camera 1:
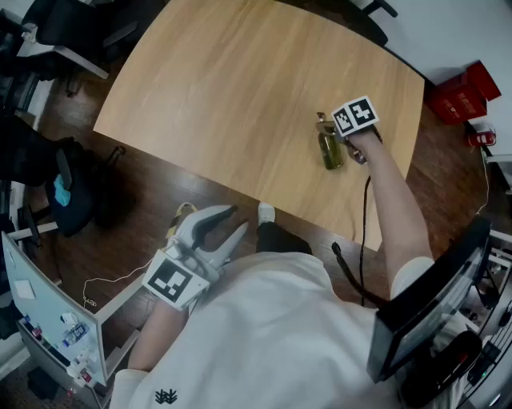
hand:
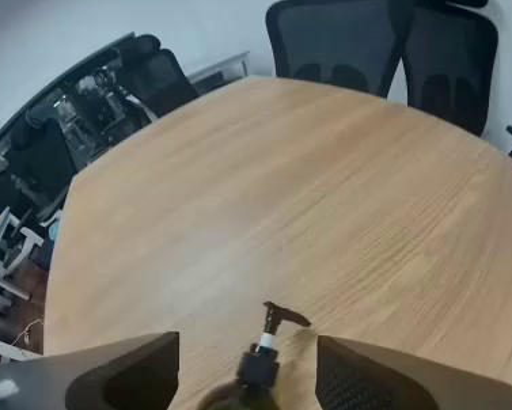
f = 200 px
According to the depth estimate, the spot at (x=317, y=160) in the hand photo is 28cm from the camera.
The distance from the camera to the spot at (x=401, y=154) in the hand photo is 25cm.
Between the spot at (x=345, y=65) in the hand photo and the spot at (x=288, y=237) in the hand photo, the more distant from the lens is the spot at (x=345, y=65) in the hand photo.
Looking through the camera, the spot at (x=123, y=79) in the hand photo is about 95cm away.
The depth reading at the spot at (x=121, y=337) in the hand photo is 16cm.
